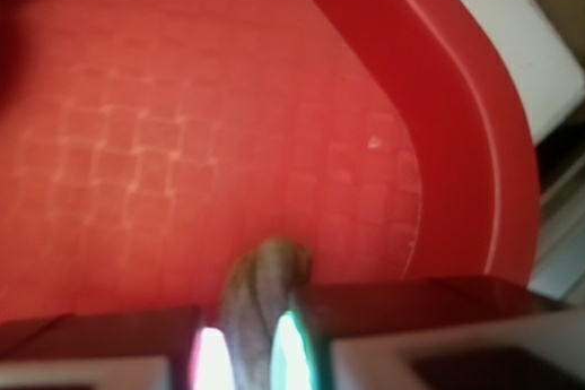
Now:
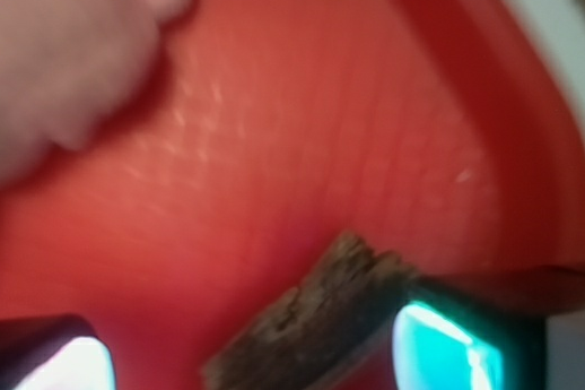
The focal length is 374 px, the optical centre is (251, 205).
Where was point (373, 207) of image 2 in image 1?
[270, 187]
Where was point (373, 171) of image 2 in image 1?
[267, 145]
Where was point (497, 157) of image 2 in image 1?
[410, 118]
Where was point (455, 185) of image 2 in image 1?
[366, 155]
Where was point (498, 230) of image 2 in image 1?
[422, 202]
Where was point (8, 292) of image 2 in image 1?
out of view
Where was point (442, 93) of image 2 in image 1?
[340, 51]
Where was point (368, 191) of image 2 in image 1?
[263, 169]
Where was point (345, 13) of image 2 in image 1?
out of view
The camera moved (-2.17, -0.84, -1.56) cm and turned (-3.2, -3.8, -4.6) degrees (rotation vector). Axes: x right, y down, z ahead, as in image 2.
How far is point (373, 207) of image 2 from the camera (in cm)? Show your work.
Match in image 1: (270, 187)
Lens distortion: small
Corrected for the turn = (270, 187) rotated by (3.2, 3.8, 4.6) degrees = (297, 168)
Shift in x = 297 - 373 = -76 px
Pixels from centre = 297 - 251 = 46 px
Depth = (focal length * move right - pixels from centre * move ahead) / shift = (374 * (-2.17) - 46 * (-1.56)) / (-76) = (-811.58 - (-71.76)) / (-76) = -739.82 / (-76) = 9.7 cm
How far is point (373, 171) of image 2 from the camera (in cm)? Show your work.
Match in image 1: (267, 145)
Lens distortion: small
Corrected for the turn = (267, 145) rotated by (3.2, 3.8, 4.6) degrees = (298, 125)
Shift in x = 298 - 373 = -75 px
Pixels from centre = 298 - 251 = 47 px
Depth = (focal length * move right - pixels from centre * move ahead) / shift = (374 * (-2.17) - 47 * (-1.56)) / (-75) = (-811.58 - (-73.32)) / (-75) = -738.26 / (-75) = 9.8 cm
